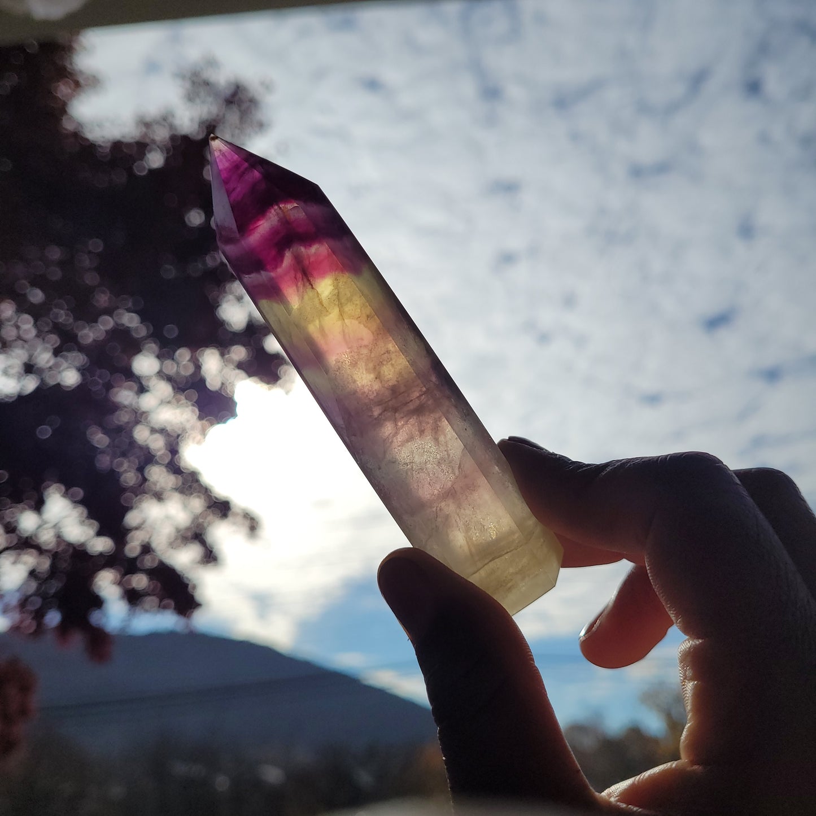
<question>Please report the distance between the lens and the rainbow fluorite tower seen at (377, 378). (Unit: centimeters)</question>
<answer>about 12 centimeters</answer>
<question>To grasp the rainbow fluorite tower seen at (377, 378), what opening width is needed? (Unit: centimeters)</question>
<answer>about 3 centimeters</answer>
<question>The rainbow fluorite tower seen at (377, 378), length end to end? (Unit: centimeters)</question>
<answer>about 9 centimeters</answer>
